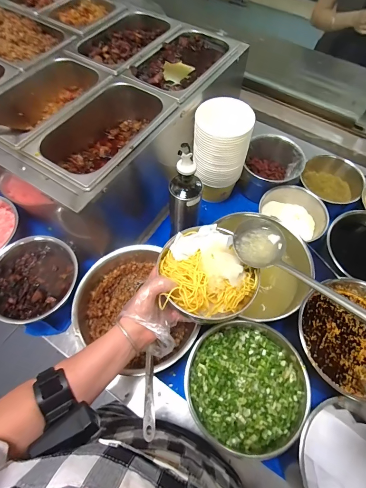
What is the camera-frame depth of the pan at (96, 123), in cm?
53.3
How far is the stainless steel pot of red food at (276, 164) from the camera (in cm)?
69.8
